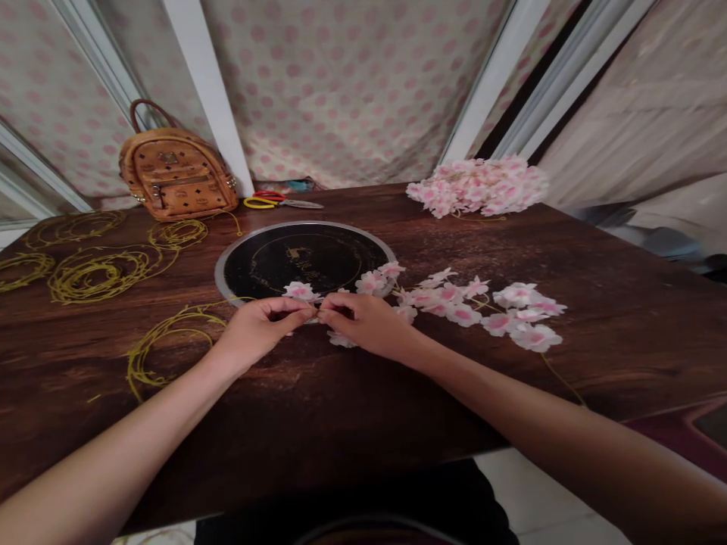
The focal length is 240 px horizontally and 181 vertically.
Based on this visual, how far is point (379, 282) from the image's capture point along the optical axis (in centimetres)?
35.4

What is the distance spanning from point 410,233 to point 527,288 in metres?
0.23

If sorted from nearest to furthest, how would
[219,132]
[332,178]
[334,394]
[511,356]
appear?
1. [334,394]
2. [511,356]
3. [219,132]
4. [332,178]

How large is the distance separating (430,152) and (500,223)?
0.42 meters

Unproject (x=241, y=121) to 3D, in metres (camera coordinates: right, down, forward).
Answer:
(-0.300, -0.499, 0.525)

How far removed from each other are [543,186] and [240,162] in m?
0.66

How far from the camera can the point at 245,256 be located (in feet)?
1.32

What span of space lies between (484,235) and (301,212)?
1.273ft

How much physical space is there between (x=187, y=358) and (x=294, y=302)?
0.16 meters

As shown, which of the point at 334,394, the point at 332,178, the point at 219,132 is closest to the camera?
the point at 334,394

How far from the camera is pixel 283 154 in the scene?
634mm

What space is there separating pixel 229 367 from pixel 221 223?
16.57 inches

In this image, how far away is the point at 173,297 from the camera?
12.23 inches

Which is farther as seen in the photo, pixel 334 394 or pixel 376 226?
pixel 376 226

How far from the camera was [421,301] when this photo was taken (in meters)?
0.33

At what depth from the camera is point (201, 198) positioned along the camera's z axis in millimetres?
429

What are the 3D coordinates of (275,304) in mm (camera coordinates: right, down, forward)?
(-106, 52, 270)

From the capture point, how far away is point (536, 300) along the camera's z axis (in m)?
0.37

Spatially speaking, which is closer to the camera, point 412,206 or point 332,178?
point 412,206

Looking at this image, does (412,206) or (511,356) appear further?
(412,206)

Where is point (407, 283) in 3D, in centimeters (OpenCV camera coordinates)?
(6.4, 2.3, 39.8)

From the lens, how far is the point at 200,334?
27.6 centimetres

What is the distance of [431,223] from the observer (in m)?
0.55
